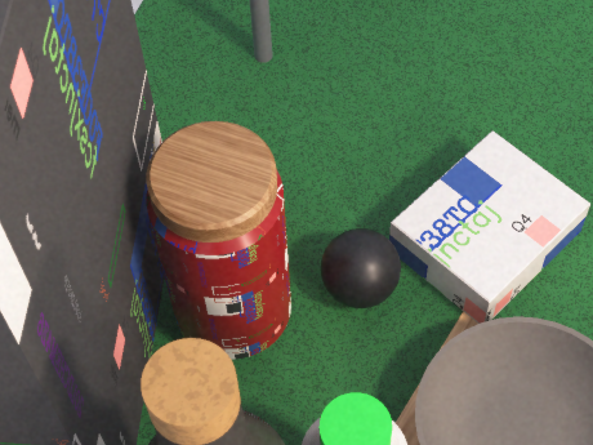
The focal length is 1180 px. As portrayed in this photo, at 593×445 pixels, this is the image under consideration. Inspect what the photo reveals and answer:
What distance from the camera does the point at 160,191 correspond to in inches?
20.54

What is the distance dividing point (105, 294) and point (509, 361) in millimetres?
220

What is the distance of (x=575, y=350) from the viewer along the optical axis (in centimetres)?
60.0

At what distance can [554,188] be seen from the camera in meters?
0.640

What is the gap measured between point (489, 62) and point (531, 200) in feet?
0.409

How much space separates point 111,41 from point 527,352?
26.7 centimetres

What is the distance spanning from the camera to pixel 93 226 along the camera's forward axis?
1.595 feet

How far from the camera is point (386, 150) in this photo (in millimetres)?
695

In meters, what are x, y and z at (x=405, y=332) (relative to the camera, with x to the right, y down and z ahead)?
(0.058, 0.059, 0.634)

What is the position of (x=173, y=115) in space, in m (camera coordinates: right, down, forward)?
(-0.074, -0.064, 0.712)

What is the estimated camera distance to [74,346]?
0.467m

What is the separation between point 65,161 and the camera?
437mm

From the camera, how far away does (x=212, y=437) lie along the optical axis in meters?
0.376

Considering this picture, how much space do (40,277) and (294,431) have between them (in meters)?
0.228

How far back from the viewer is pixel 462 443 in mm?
594

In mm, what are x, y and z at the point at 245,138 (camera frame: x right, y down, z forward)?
(-23, -38, 535)
